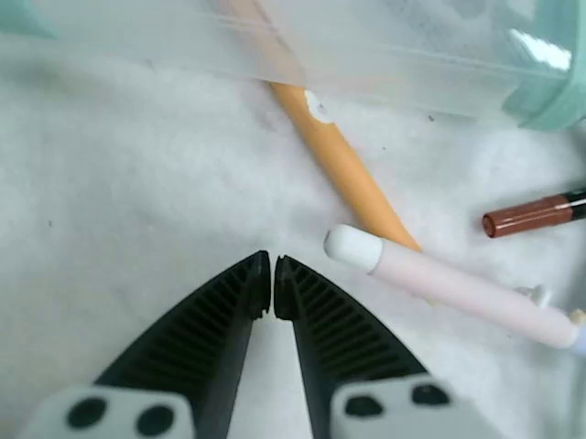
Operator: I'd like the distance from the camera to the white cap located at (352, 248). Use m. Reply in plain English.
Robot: Approximately 0.141 m.
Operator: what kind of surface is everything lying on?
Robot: it's all lying on a plain whitish surface with a few small dark specks.
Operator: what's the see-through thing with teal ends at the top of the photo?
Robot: it looks like a clear plastic container with teal parts at its ends.
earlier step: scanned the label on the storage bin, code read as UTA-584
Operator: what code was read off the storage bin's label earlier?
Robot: it was UTA-584
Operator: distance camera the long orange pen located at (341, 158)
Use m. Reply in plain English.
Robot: The camera is 0.152 m from the long orange pen located at (341, 158).
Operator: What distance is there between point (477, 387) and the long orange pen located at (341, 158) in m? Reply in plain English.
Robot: About 0.106 m apart.
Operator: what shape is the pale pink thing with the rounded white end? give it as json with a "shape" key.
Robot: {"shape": "long cylinder"}
